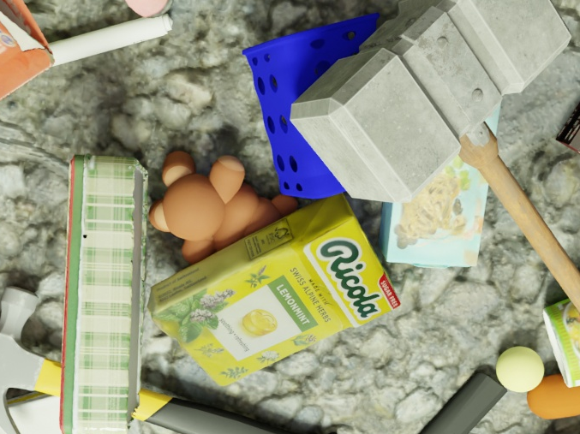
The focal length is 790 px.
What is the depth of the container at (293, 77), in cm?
58.4
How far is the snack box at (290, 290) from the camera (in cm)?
64.0
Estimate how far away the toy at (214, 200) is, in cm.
64.0
